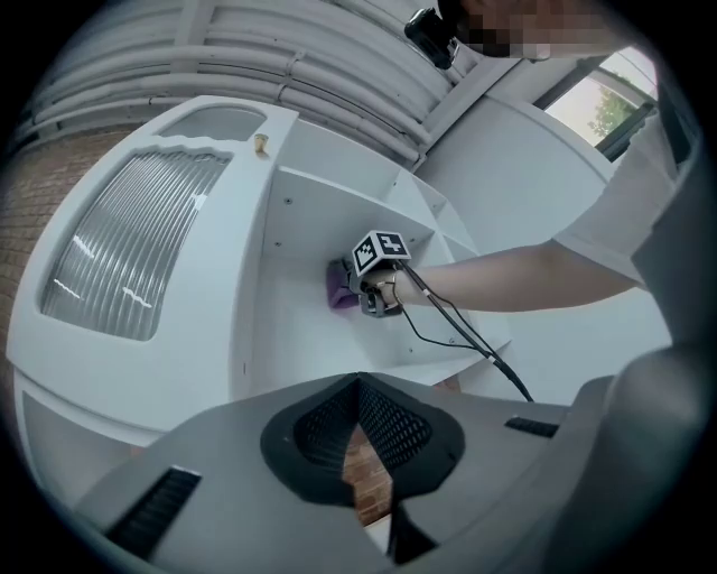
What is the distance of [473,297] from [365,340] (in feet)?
1.004

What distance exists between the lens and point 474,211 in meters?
0.834

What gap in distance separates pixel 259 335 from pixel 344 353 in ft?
0.673

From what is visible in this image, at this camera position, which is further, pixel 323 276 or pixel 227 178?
pixel 323 276

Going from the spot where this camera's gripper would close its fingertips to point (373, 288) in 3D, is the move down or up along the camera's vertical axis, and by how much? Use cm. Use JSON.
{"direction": "up", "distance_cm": 5.0}

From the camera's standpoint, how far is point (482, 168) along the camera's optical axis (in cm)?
77.5

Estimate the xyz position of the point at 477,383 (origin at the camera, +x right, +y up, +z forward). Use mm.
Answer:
(448, -365, 508)

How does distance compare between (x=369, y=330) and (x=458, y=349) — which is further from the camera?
(x=369, y=330)

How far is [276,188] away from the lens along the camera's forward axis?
246mm

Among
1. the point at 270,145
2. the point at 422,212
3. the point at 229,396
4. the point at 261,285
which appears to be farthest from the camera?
the point at 422,212

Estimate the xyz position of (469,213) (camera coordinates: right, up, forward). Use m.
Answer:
(0.664, 0.440, 0.858)

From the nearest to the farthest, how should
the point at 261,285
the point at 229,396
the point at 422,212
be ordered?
the point at 229,396
the point at 261,285
the point at 422,212

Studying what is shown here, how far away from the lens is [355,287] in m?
0.326

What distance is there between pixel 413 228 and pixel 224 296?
402 millimetres

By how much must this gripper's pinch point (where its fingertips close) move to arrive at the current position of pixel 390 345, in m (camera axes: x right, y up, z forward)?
(0.087, -0.122, 0.374)

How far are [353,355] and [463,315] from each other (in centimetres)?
28.2

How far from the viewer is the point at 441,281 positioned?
249 mm

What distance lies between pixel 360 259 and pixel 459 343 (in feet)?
0.933

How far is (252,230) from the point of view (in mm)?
143

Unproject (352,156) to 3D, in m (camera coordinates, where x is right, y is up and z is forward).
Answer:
(-0.020, 0.428, 0.472)

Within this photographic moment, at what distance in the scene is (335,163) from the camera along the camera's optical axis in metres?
0.480

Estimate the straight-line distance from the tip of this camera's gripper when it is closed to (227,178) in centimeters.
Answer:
24.2

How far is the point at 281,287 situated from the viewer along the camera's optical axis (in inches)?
15.57

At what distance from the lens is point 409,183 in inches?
20.53

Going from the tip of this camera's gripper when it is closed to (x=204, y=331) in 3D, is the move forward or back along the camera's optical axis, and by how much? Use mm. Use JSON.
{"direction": "back", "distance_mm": 19}

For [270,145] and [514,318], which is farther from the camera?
[514,318]

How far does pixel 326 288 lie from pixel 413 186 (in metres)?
0.442
